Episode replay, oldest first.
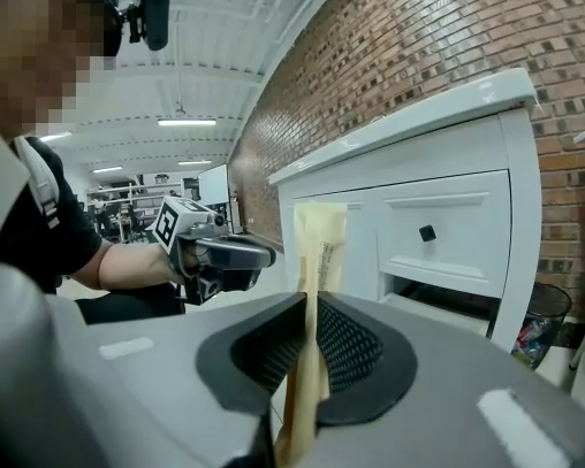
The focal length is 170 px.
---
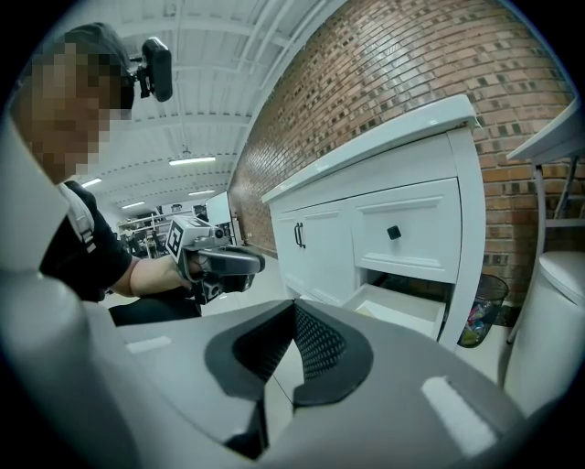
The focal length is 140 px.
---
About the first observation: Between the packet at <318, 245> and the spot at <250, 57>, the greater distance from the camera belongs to the spot at <250, 57>.
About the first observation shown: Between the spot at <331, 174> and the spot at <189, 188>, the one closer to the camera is the spot at <331, 174>.
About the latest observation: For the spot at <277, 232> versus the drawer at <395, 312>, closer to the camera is the drawer at <395, 312>.
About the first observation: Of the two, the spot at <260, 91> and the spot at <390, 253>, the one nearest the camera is the spot at <390, 253>.
